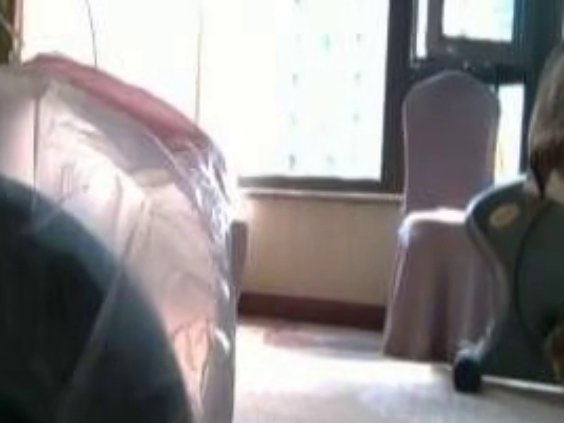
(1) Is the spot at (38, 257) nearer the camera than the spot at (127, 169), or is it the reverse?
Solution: It looks like the spot at (38, 257) is nearer.
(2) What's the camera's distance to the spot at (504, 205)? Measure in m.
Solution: It's roughly 2.36 metres from the lens.
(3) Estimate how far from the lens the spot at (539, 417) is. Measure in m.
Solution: Close to 2.01 metres.
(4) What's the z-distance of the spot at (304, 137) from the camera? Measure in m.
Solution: 3.53 metres.
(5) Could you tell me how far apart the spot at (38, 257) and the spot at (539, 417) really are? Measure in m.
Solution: About 2.02 metres.
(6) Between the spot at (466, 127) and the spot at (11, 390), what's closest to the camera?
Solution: The spot at (11, 390), it seems.
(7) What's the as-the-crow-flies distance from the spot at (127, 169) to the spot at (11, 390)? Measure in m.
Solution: Estimated: 0.06 metres.
